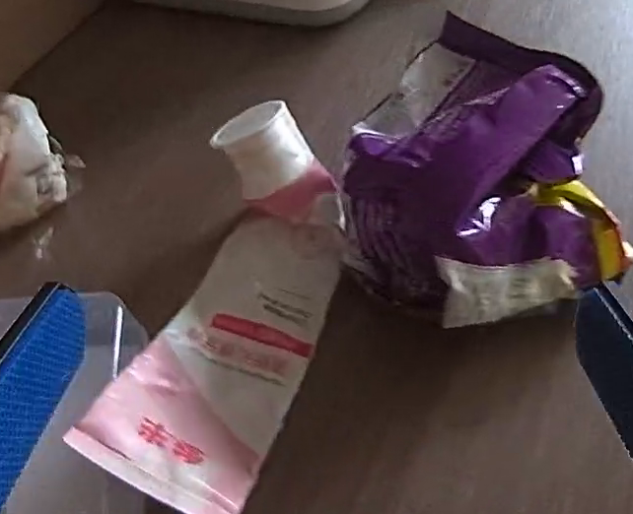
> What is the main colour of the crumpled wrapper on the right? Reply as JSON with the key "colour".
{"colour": "purple"}
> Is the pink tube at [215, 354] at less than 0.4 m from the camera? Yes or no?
yes
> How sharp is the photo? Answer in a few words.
Slightly soft and blurry
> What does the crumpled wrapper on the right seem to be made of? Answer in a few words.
Thin, shiny plastic film
